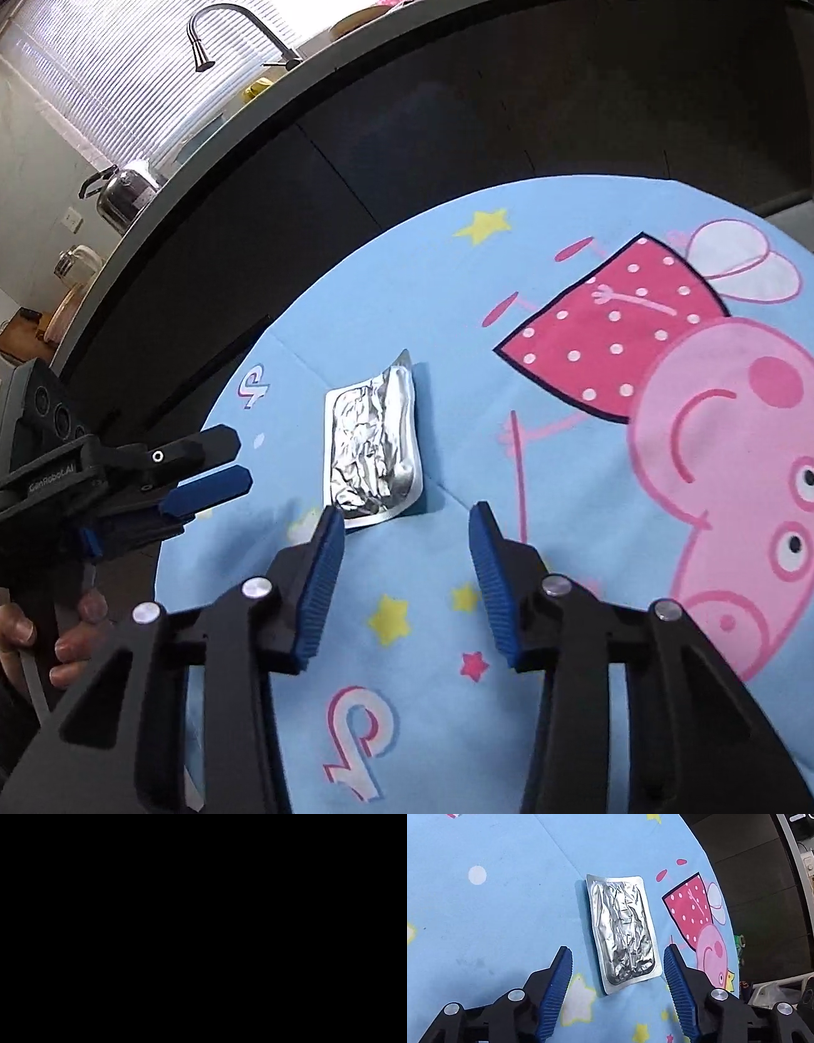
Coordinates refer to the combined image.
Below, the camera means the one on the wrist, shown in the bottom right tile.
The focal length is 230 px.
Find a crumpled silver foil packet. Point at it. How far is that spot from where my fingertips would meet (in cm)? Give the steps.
Where the fingertips would meet: pixel (619, 956), depth ≈ 13.1 cm
Crumpled silver foil packet: pixel (624, 931), depth ≈ 18.9 cm
Forward = object depth - fingertip depth = 18.9 - 13.1 = 5.8 cm
Right of the fingertips ≈ 0.3 cm
Down from the fingertips ≈ -0.6 cm
Straight-line distance = √(forward² + right² + down²) = √(5.8² + 0.3² + (-0.6)²) = 5.8 cm
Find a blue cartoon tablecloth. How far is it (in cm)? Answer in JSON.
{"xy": [477, 915], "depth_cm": 12.2}
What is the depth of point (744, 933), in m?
1.29
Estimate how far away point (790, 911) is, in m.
1.07
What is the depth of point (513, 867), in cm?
14.9
